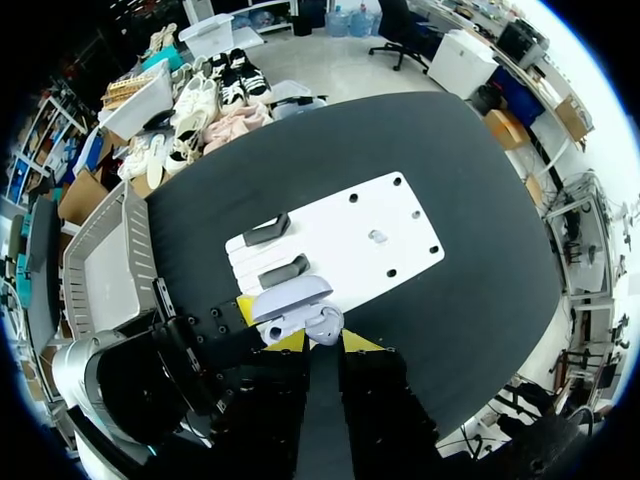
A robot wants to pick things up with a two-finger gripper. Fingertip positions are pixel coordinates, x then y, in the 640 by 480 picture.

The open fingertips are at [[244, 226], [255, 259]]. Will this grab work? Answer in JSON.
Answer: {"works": true}

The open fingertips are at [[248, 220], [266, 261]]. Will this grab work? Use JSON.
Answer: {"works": true}

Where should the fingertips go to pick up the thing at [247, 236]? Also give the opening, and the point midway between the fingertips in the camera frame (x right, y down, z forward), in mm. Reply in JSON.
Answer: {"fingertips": [[264, 221], [275, 248]], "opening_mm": 42, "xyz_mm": [-75, -23, 284]}

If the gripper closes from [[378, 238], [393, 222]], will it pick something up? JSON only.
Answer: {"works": false, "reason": "finger_hits_object"}

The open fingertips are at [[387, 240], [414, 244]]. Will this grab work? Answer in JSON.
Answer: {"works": false, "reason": "misses"}

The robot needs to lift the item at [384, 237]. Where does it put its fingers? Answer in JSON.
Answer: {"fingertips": [[373, 223], [377, 254]]}

